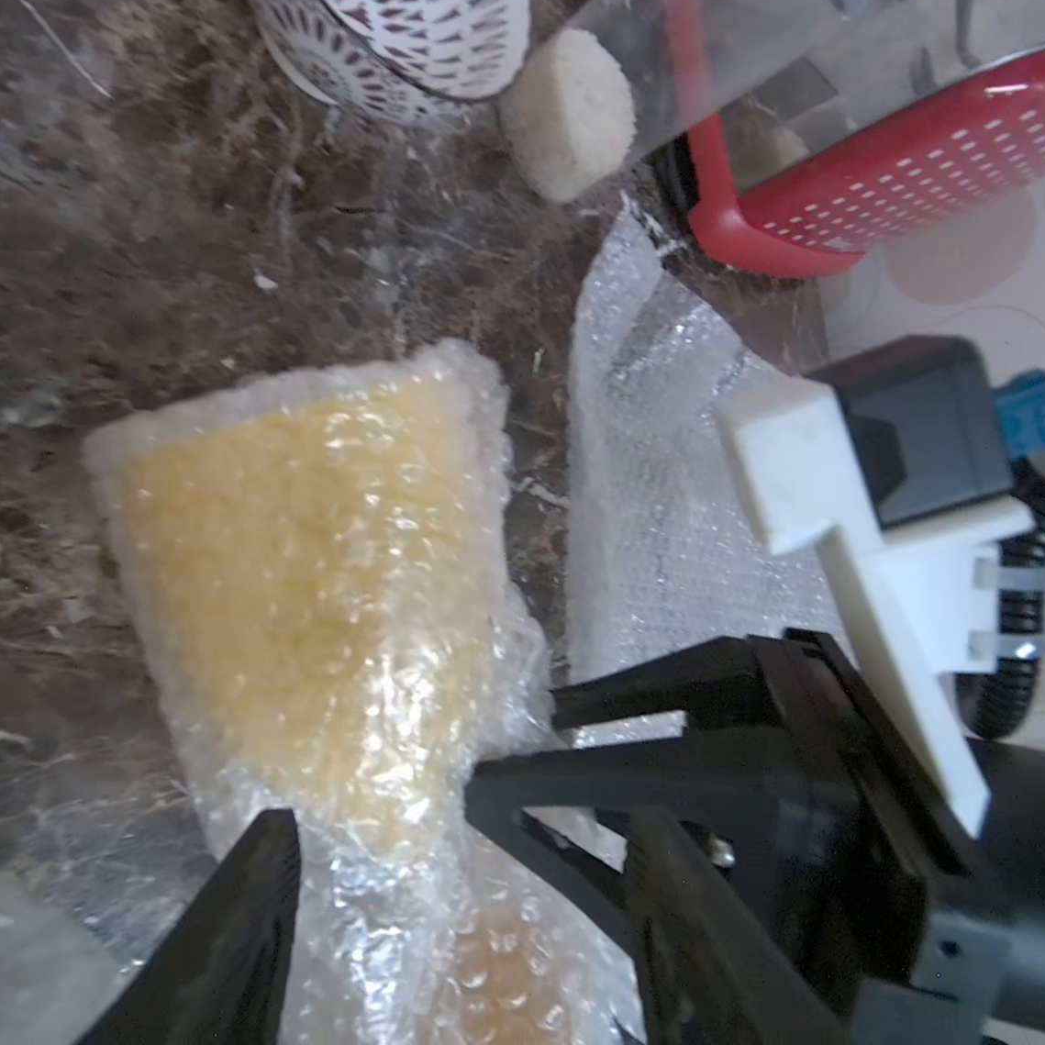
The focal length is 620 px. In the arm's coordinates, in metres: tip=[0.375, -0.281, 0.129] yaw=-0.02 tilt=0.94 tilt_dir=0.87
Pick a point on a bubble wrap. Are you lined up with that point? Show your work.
Bubble wrap: pixel (306, 496)
Where the gripper would land if it went straight down: (285, 775)
Gap right in the picture ≈ -0.004 m
Gap up in the picture ≈ 0.058 m
Picture right, in the arm's axes = (cos(yaw), sin(yaw)) = (cos(-0.02), sin(-0.02)) = (1.000, -0.020)
Picture up, in the arm's axes = (-sin(yaw), cos(yaw)) = (0.020, 1.000)
Move = gap right · picture right + gap up · picture up = -0.004 · (1.000, -0.020) + 0.058 · (0.020, 1.000) = (-0.003, 0.058) m
Goal = tip + move = (0.375, -0.281) + (-0.003, 0.058) = (0.372, -0.223) m
Distance to move = √((-0.003)² + 0.058²) = 0.058 m
Lined up (within 0.02 m)? 0.058 ≥ 0.02, so no
